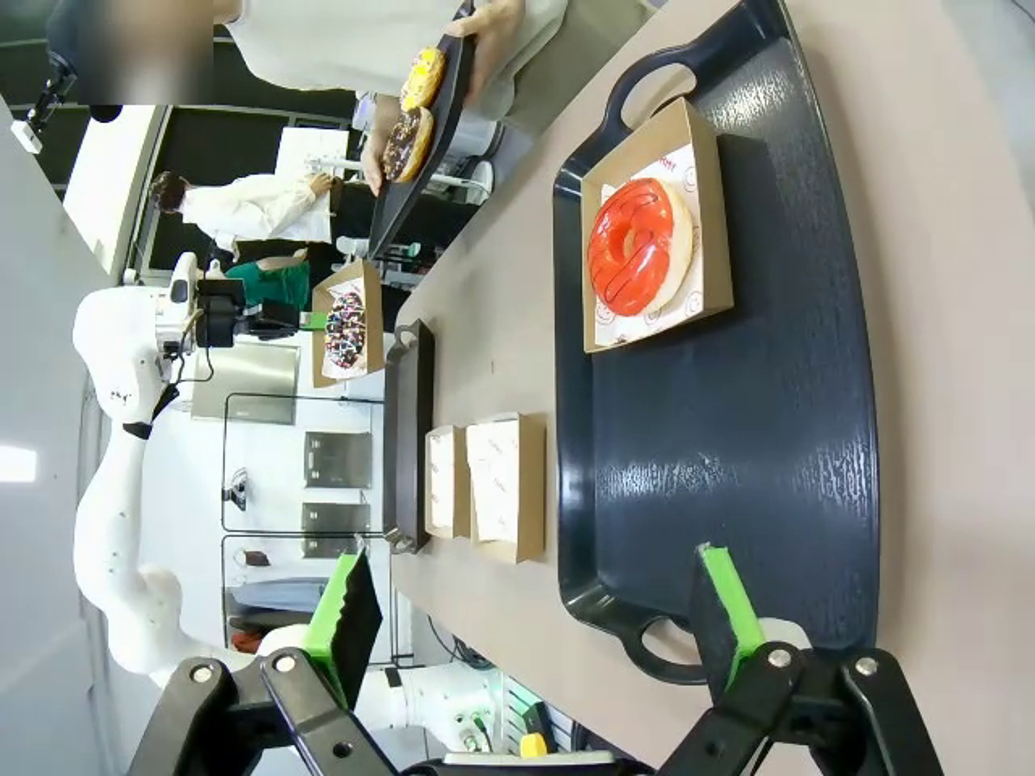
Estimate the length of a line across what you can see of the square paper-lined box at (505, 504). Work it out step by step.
Actual size ≈ 14.9 cm
Endpoints: (505, 414), (505, 561)
Apparent size = 561 − 414 = 147 px
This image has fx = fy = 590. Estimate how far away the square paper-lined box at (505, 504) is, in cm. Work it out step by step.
Distance = focal length × actual size ÷ apparent size = 590 × 14.9 ÷ 147 = 59.8 cm
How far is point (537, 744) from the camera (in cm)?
77.6
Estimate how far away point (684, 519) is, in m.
0.356
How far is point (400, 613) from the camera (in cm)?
401.0
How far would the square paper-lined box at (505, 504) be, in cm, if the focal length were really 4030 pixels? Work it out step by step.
Distance = focal length × actual size ÷ apparent size = 4030 × 14.9 ÷ 147 = 408.5 cm
